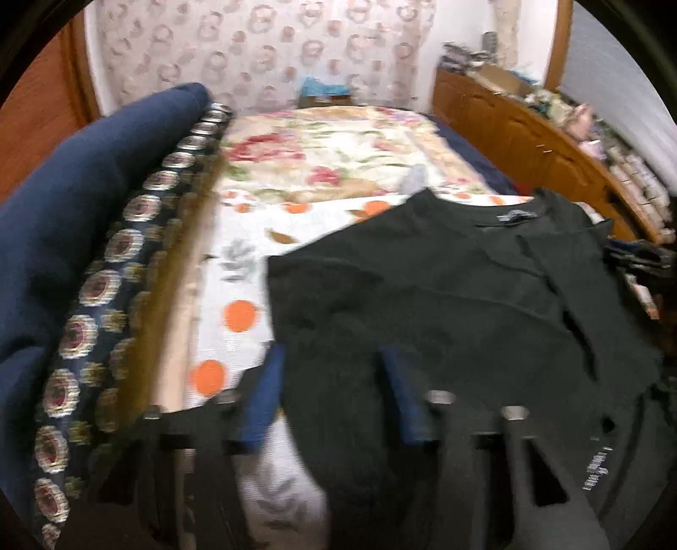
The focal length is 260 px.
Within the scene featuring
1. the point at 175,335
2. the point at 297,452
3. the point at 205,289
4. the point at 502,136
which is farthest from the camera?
the point at 502,136

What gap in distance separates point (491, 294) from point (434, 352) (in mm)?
58

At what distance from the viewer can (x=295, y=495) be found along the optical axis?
8.4 centimetres

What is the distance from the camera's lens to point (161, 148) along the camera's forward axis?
108mm

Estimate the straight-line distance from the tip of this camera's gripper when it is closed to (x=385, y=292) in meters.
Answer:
0.042

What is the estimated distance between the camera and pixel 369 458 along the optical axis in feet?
0.291

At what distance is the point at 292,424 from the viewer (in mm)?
99

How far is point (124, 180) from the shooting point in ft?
0.287

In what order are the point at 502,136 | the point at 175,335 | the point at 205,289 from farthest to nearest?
the point at 502,136 > the point at 205,289 > the point at 175,335

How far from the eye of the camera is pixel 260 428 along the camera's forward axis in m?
0.068

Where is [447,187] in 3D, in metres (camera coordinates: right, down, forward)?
(0.330, -0.286, 0.671)

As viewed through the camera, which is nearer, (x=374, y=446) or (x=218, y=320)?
(x=374, y=446)

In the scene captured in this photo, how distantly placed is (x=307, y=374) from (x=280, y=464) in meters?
0.043

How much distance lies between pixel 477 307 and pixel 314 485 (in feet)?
0.405

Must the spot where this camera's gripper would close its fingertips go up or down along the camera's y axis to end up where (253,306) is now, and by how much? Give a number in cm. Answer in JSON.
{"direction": "up", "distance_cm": 2.3}

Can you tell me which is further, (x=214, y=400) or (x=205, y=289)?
(x=205, y=289)

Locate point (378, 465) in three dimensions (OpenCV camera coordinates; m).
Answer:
(0.018, 0.072, 0.087)

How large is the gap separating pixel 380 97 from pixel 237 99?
3.137ft

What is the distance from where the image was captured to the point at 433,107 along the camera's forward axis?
1546 mm

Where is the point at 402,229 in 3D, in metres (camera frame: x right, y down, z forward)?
(0.046, -0.037, 0.166)

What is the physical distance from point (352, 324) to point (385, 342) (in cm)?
1.8

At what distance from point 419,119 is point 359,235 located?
3.841ft

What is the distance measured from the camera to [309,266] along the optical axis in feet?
0.466

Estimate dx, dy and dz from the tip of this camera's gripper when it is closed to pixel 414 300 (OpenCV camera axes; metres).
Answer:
(0.043, -0.027, 0.004)

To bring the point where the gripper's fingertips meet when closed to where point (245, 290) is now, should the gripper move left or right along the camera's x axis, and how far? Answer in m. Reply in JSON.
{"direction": "left", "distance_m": 0.051}

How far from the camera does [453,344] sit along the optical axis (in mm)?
120

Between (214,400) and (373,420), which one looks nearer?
(214,400)
